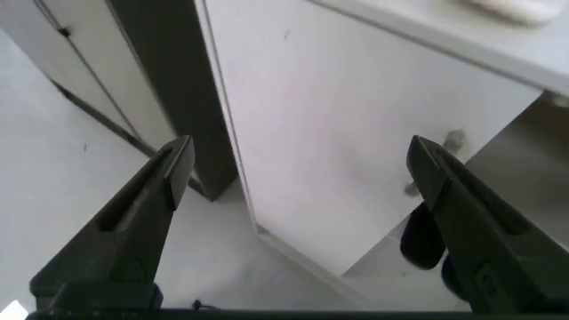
Q1. Could you figure out which of the surface at (388, 143) and the closed door at (329, 141) is farther away?
A1. closed door at (329, 141)

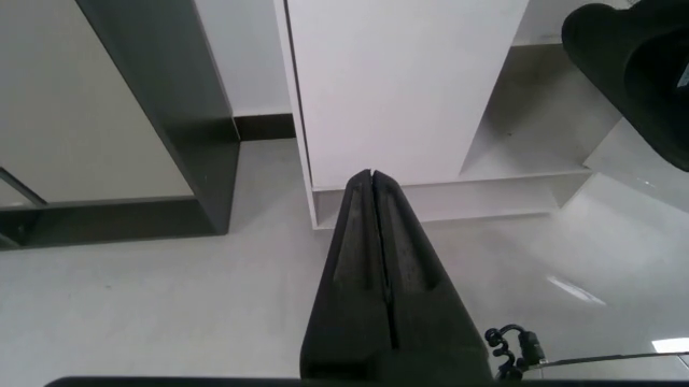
Q2. Could you figure out which of the surface at (138, 69) and the floor at (160, 312) is farther away?
A2. floor at (160, 312)

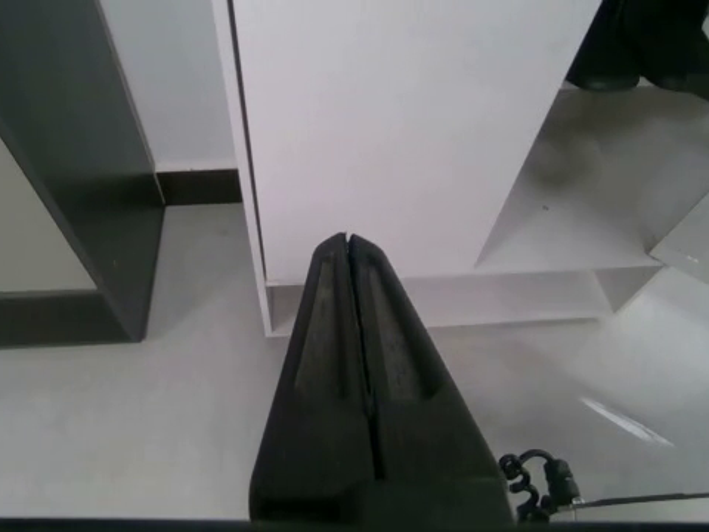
Q3. Could you figure out which of the surface at (646, 305) and the dark panel at (59, 133) is farther away?
A3. surface at (646, 305)

